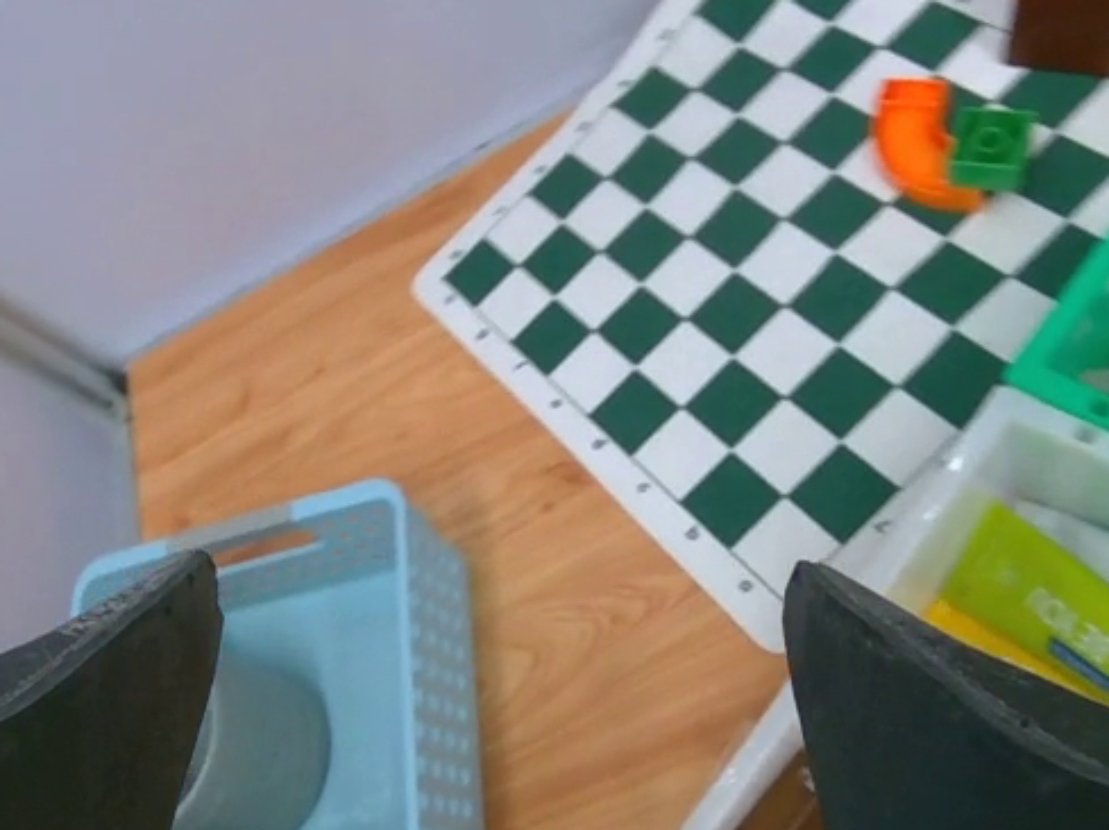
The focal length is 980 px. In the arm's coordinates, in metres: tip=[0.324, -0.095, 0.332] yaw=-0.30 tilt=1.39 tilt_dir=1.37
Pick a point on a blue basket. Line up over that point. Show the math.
Blue basket: pixel (429, 663)
Spot straight below the gripper: (839, 824)
Error right in the image ~ -0.161 m
Error up in the image ~ 0.070 m
Image right, in the arm's axes = (cos(yaw), sin(yaw)) = (cos(-0.30), sin(-0.30)) = (0.955, -0.296)
Image up, in the arm's axes = (-sin(yaw), cos(yaw)) = (0.296, 0.955)
Move = error right * image right + error up * image up = -0.161 * (0.955, -0.296) + 0.070 * (0.296, 0.955) = (-0.133, 0.115) m
New position = tip + move = (0.324, -0.095) + (-0.133, 0.115) = (0.191, 0.020) m
Length of the move = sqrt((-0.133)**2 + 0.115**2) = 0.176 m
Lined up before moving (within 0.02 m)? 0.176 >= 0.02, so no
